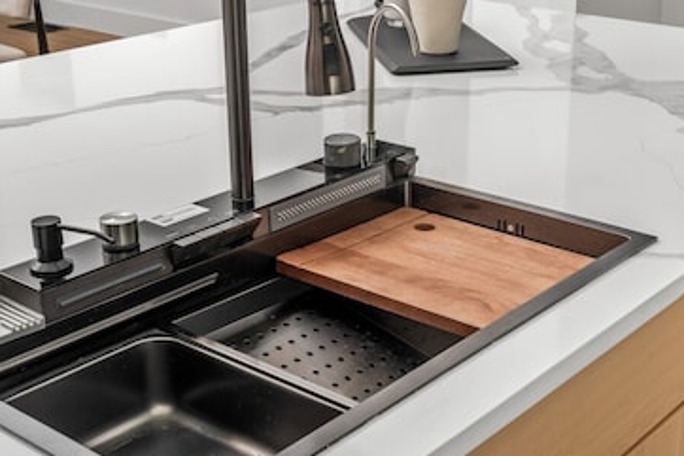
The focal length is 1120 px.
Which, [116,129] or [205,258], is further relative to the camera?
[116,129]

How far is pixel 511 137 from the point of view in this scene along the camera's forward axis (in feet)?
5.33

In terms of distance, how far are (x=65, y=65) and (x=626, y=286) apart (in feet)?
4.20

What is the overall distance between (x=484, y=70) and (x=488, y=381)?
1.10 meters

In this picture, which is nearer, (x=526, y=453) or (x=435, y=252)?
(x=526, y=453)

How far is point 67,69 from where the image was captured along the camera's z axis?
2.05 m

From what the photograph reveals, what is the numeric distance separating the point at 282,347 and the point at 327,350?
0.05 m

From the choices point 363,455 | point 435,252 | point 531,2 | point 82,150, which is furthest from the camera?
point 531,2

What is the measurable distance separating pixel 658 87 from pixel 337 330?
0.84 metres

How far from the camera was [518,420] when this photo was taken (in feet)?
3.27

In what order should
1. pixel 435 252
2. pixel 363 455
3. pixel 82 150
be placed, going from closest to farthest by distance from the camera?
pixel 363 455
pixel 435 252
pixel 82 150

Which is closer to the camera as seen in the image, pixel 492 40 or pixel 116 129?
pixel 116 129

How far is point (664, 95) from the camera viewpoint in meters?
1.81

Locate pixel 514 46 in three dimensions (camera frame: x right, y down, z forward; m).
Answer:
(0.34, -0.35, 2.15)

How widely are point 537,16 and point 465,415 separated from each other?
1.66 meters

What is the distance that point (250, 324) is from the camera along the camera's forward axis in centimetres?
130

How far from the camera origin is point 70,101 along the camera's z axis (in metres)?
1.85

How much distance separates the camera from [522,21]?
7.73ft

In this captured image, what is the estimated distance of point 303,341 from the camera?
1.29 meters

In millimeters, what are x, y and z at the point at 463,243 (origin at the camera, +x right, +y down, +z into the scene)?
(149, 19, 1364)

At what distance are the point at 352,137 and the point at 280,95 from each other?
1.58 feet

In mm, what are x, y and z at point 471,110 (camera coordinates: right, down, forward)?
(205, -186, 1758)

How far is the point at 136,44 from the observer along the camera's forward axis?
220 centimetres
